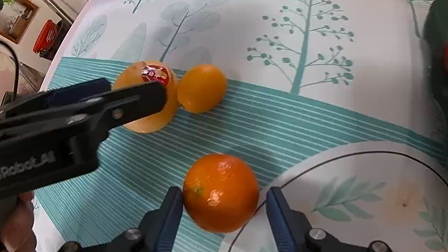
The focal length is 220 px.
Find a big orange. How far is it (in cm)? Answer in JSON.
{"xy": [220, 185], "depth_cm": 10.3}
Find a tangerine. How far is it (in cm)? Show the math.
Pixel: (202, 87)
Endpoints: (183, 106), (220, 70)
Size in pixels = sqrt((220 - 183)^2 + (106 - 70)^2) = 52 px
Actual size: about 3.5 cm
Depth = focal length * actual size / size in pixels = 220 * 3.5 / 52 = 14.8 cm
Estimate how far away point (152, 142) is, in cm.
17.7
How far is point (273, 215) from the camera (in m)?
0.101
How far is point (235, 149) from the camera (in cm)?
15.1
